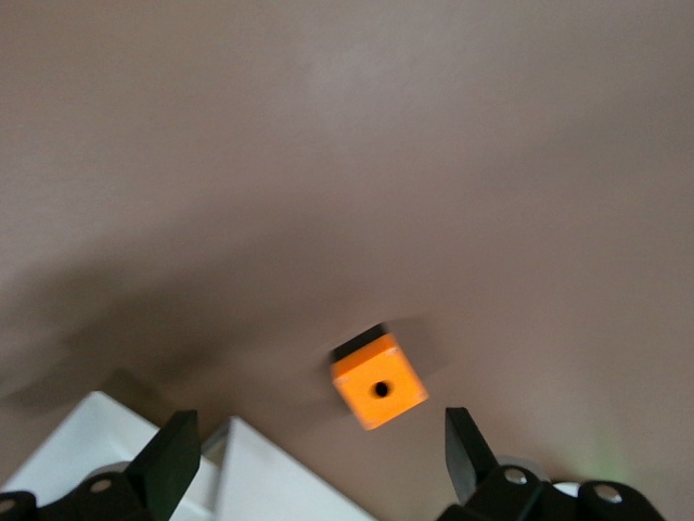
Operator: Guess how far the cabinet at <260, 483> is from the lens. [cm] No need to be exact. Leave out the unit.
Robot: 44
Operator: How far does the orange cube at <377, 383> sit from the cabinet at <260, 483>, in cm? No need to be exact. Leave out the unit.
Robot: 16
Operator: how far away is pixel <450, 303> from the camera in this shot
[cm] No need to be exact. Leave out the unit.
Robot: 50
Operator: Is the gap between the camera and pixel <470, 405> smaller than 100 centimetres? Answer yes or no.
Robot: yes
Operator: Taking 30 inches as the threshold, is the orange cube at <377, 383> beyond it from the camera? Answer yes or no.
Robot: no
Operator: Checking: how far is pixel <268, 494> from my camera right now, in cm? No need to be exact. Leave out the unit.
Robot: 43
